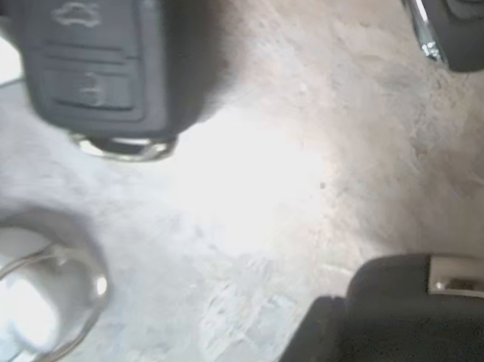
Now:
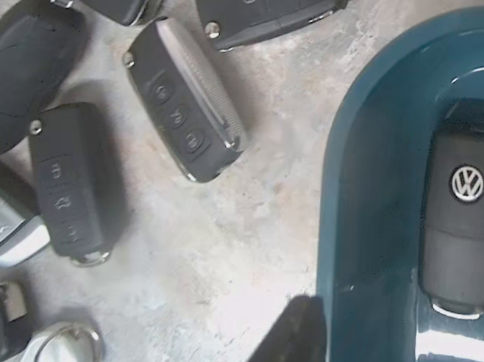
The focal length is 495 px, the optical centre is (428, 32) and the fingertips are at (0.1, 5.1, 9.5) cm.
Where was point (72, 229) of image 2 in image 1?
[95, 80]
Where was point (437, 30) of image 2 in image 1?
out of view
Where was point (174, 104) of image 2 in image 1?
out of view
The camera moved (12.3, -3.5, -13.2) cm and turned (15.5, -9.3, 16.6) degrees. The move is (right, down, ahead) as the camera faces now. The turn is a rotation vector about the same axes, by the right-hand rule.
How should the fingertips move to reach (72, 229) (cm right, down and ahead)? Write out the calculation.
Match in image 1: (95, 80)
Lens distortion: small
Without the rotation = (95, 80) rotated by (-15.5, 9.3, -16.6) degrees = (223, 295)
Shift in x = 223 - 72 = 151 px
Pixels from centre = 223 - 428 = -205 px
Depth = (focal length · move right - pixels from centre · move ahead) / shift = (495 · 12.3 - (-205) · (-13.2)) / 151 = (6088.5 - 2706) / 151 = 3382.5 / 151 = 22.4 cm
Right of the camera ≈ -16.1 cm
Down from the camera ≈ 8.3 cm
Offset = (right, down, depth) - fingertips = (-16.1, 8.3, 22.4) - (0.1, 5.1, 9.5) = (-16.2, 3.2, 12.9) cm
Between the fingers? no
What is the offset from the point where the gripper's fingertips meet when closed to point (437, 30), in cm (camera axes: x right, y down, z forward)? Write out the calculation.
Match in image 1: out of view, so can't triangulate
Estimated depth ≈ 14.4 cm
Right of the camera = (x - centre x) · depth / focal length = (437 - 428) · 14.4 / 495 = 0.3 cm
Down from the camera = (y - centre y) · depth / focal length = (30 - 32) · 14.4 / 495 = -0.1 cm
Offset = (right, down, depth) - fingertips = (0.3, -0.1, 14.4) - (0.1, 5.1, 9.5) = (0.2, -5.2, 4.9) cm
Between the fingers? no
